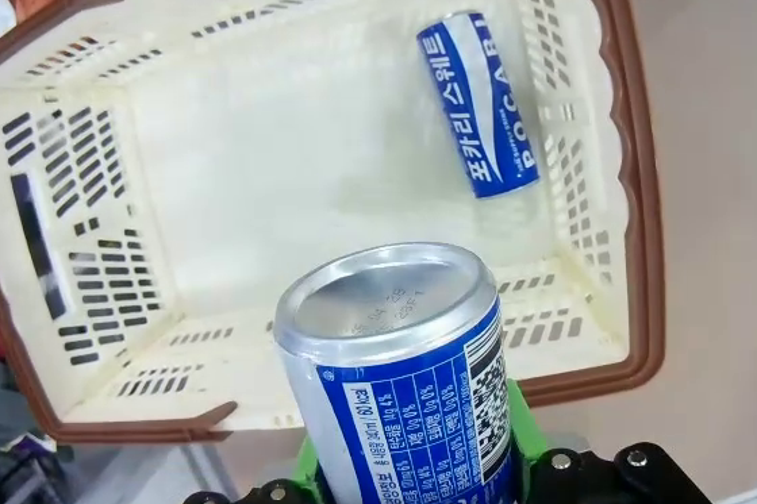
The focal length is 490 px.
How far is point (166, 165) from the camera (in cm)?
40.9
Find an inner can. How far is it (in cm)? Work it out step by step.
Position in the image: (480, 103)
Opposite edges: (446, 117), (512, 92)
Apparent span = √((512 − 446)² + (117 − 92)²) = 71 px
Physical span ≈ 5.0 cm
Distance = focal length × physical span ÷ apparent span = 490 × 5.0 ÷ 71 = 34.5 cm
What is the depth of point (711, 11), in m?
0.32
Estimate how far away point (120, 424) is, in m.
0.26
